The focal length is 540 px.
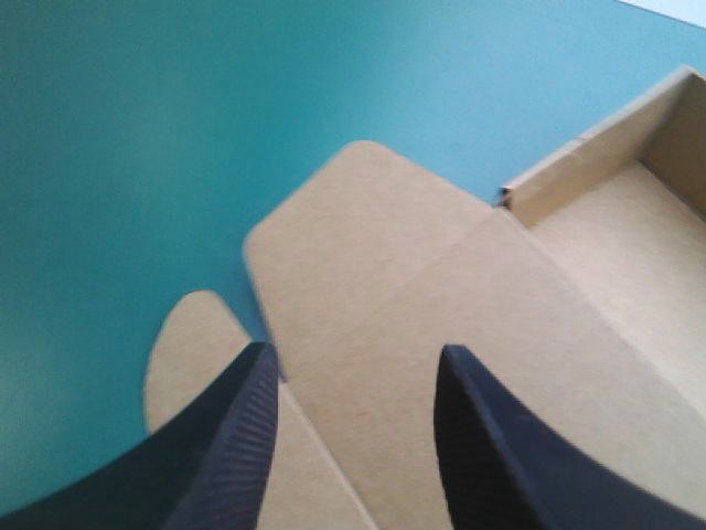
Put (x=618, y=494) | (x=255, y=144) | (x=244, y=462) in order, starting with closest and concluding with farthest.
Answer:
(x=618, y=494) → (x=244, y=462) → (x=255, y=144)

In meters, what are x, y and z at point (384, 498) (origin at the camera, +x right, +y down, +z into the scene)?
(0.020, 0.161, 0.342)

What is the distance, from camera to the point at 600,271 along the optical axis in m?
0.430

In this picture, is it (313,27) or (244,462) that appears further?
(313,27)

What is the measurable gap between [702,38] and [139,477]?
25.39 inches

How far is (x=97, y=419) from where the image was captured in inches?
14.32

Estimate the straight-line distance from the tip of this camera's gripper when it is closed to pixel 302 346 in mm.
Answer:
265

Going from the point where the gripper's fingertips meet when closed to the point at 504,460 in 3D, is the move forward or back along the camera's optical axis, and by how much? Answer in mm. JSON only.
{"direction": "back", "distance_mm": 46}

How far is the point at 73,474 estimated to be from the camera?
1.144 ft

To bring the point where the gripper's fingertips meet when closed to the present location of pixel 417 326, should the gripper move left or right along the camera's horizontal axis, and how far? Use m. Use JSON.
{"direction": "right", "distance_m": 0.047}

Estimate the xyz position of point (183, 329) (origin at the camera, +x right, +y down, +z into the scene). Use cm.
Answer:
(-11.9, 6.4, 38.6)

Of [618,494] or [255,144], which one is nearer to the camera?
[618,494]

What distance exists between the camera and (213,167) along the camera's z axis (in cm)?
45.7

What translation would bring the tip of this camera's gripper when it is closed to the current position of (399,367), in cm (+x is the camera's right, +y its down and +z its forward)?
(3.3, 5.8, 26.3)

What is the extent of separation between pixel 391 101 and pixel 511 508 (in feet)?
1.485

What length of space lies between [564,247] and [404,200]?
0.436 feet

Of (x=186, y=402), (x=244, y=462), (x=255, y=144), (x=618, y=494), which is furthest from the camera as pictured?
(x=255, y=144)

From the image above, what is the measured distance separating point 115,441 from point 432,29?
1.463 ft

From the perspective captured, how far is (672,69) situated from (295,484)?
1.631 feet

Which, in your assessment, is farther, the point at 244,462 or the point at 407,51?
the point at 407,51

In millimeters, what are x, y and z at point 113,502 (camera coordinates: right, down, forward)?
(-27, 30, 63)

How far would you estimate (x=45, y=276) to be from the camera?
408 mm

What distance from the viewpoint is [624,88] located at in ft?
1.673

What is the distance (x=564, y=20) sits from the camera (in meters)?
0.546

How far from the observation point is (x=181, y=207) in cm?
43.8

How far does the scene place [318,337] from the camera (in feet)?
1.268

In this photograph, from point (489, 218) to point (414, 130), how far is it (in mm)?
104
